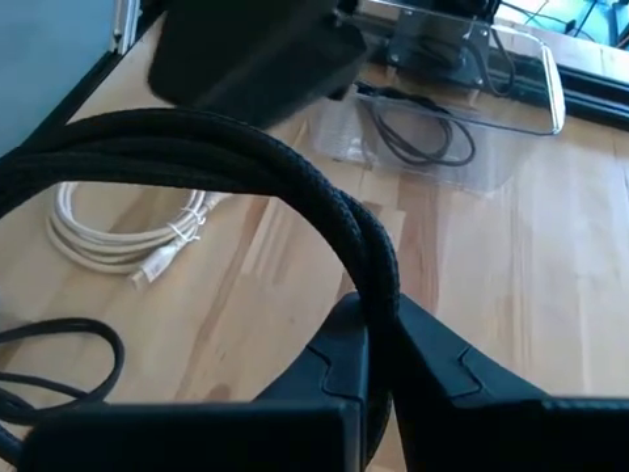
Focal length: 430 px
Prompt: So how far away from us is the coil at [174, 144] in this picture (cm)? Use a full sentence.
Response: In camera coordinates, the coil at [174, 144] has a depth of 8.9cm.

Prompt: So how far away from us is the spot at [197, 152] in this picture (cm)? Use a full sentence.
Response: In camera coordinates, the spot at [197, 152] has a depth of 8.8cm.

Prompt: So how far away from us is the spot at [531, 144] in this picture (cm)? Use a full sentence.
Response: In camera coordinates, the spot at [531, 144] has a depth of 37.9cm.

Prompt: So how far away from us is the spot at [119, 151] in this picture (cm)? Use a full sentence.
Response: In camera coordinates, the spot at [119, 151] has a depth of 9.0cm.

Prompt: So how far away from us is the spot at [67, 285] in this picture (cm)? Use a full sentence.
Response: In camera coordinates, the spot at [67, 285] has a depth of 36.2cm.

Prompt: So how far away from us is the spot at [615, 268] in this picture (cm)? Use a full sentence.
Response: In camera coordinates, the spot at [615, 268] has a depth of 40.8cm.

